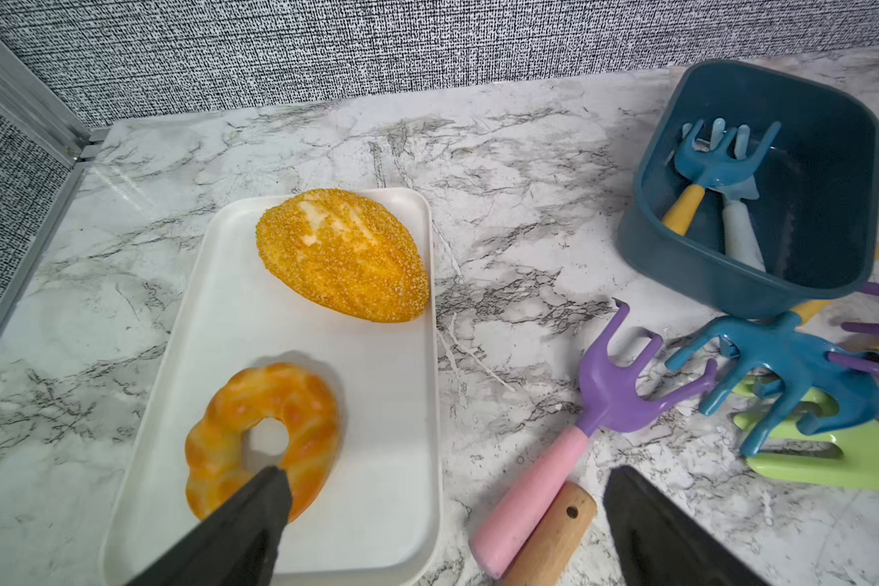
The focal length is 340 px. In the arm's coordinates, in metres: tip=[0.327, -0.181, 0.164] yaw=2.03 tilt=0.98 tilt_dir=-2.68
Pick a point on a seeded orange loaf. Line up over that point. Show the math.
Seeded orange loaf: pixel (334, 244)
Where the gripper would land: (441, 487)
Offset right in the picture ≈ -0.081 m
Offset up in the picture ≈ 0.152 m
Picture right, in the arm's axes = (cos(yaw), sin(yaw)) = (cos(2.03), sin(2.03)) = (-0.443, 0.896)
Picture up, in the arm's axes = (-sin(yaw), cos(yaw)) = (-0.896, -0.443)
Move = offset right * picture right + offset up * picture up = -0.081 * (-0.443, 0.896) + 0.152 * (-0.896, -0.443) = (-0.100, -0.140) m
New position = tip + move = (0.327, -0.181) + (-0.100, -0.140) = (0.227, -0.321) m
Distance to move = sqrt((-0.100)^2 + (-0.140)^2) = 0.172 m
Lined up already (within 0.02 m)? 0.172 >= 0.02, so no
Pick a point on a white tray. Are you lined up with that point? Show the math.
White tray: pixel (361, 539)
Where the gripper would land: (441, 487)
Offset right in the picture ≈ -0.053 m
Offset up in the picture ≈ -0.028 m
Picture right, in the arm's axes = (cos(yaw), sin(yaw)) = (cos(2.03), sin(2.03)) = (-0.443, 0.896)
Picture up, in the arm's axes = (-sin(yaw), cos(yaw)) = (-0.896, -0.443)
Move = offset right * picture right + offset up * picture up = -0.053 * (-0.443, 0.896) + (-0.028) * (-0.896, -0.443) = (0.049, -0.035) m
New position = tip + move = (0.327, -0.181) + (0.049, -0.035) = (0.376, -0.216) m
Distance to move = sqrt(0.049^2 + (-0.035)^2) = 0.060 m
Lined up (within 0.02 m)? 0.060 >= 0.02, so no
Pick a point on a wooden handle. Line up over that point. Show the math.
Wooden handle: pixel (541, 562)
Where the gripper would land: (441, 487)
Offset right in the picture ≈ 0.058 m
Offset up in the picture ≈ -0.036 m
Picture right, in the arm's axes = (cos(yaw), sin(yaw)) = (cos(2.03), sin(2.03)) = (-0.443, 0.896)
Picture up, in the arm's axes = (-sin(yaw), cos(yaw)) = (-0.896, -0.443)
Move = offset right * picture right + offset up * picture up = 0.058 * (-0.443, 0.896) + (-0.036) * (-0.896, -0.443) = (0.007, 0.068) m
New position = tip + move = (0.327, -0.181) + (0.007, 0.068) = (0.334, -0.113) m
Distance to move = sqrt(0.007^2 + 0.068^2) = 0.068 m
Lined up already (within 0.02 m)? 0.068 >= 0.02, so no
